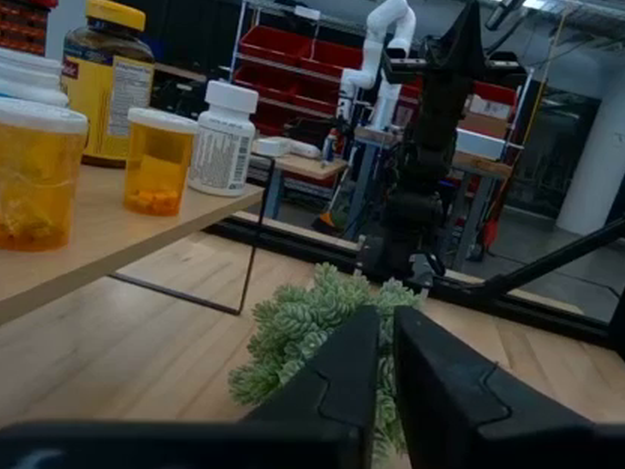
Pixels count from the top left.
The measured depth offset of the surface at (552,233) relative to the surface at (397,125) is 101.6 in.
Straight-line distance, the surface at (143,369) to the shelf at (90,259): 7.8 in.
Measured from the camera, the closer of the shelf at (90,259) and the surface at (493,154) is the shelf at (90,259).
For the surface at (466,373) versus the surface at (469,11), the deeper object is the surface at (469,11).
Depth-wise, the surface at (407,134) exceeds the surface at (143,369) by 12.2 in.
